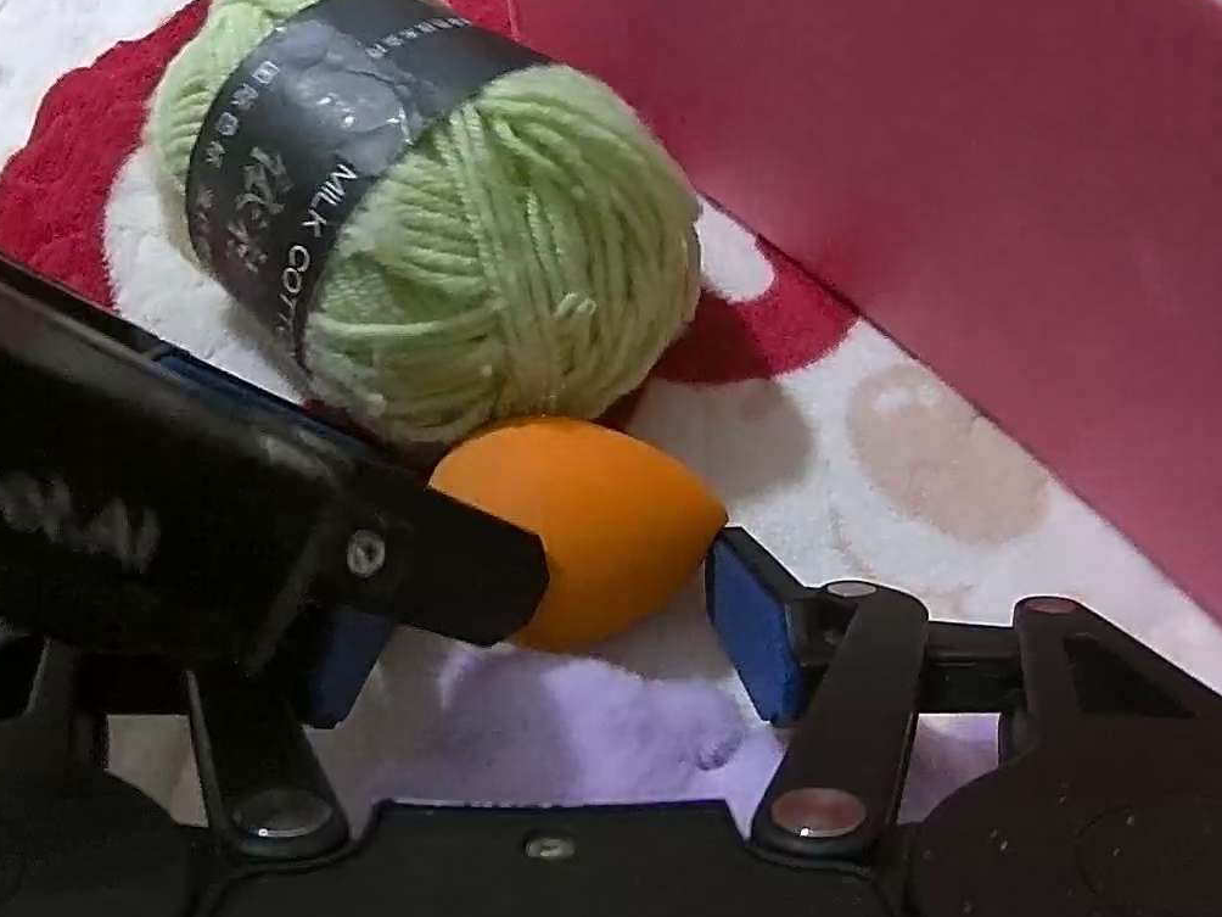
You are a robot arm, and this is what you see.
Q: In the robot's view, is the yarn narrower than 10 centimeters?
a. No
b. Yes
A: b
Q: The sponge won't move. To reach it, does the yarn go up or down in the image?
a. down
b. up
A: a
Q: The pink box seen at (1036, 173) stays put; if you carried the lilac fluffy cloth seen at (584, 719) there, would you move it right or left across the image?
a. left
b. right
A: b
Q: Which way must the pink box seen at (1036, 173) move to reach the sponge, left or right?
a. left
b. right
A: a
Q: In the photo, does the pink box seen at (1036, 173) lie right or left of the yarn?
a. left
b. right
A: b
